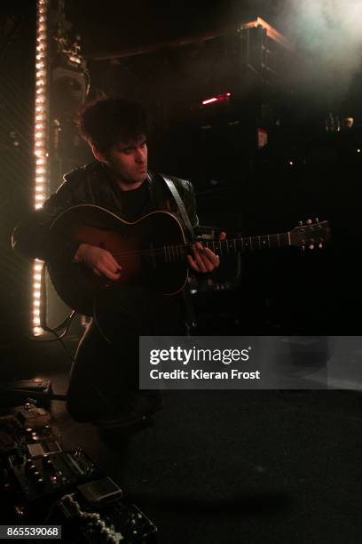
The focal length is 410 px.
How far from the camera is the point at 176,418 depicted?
7.70ft

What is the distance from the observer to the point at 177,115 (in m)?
6.01

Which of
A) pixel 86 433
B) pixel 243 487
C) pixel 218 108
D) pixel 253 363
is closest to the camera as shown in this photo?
pixel 243 487

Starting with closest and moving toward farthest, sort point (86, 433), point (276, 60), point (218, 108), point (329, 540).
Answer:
1. point (329, 540)
2. point (86, 433)
3. point (218, 108)
4. point (276, 60)

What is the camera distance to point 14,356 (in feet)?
11.7

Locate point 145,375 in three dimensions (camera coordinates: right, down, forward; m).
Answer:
(-0.21, 0.60, 2.37)

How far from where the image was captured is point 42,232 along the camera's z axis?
7.47 feet

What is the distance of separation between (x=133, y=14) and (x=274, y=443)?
673 centimetres

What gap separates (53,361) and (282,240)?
238cm

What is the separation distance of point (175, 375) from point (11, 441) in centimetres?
169

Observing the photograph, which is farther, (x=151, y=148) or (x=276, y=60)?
(x=276, y=60)

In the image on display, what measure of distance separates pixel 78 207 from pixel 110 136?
50cm

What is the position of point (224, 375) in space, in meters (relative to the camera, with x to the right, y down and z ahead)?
(0.34, 0.81, 3.20)

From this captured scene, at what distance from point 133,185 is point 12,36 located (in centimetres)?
247

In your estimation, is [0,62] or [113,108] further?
[0,62]

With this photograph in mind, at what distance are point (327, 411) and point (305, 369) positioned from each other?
2.90 ft

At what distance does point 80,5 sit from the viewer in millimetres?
5727

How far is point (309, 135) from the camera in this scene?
3.70 meters

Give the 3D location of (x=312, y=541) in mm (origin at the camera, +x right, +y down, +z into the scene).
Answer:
(419, 856, 1292)

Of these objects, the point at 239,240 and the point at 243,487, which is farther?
the point at 239,240

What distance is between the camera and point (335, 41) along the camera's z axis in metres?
6.65

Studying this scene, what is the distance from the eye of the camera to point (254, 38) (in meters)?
6.91

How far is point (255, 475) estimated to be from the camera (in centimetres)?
171
